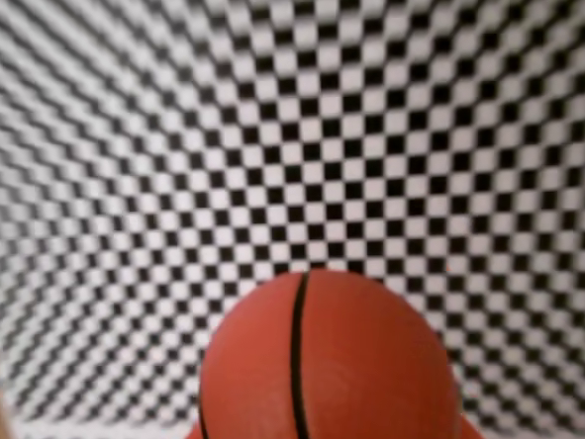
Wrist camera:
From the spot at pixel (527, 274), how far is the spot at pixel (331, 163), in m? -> 0.084 m.
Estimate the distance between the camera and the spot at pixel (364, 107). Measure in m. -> 0.122 m.
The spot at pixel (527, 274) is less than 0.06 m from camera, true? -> No.
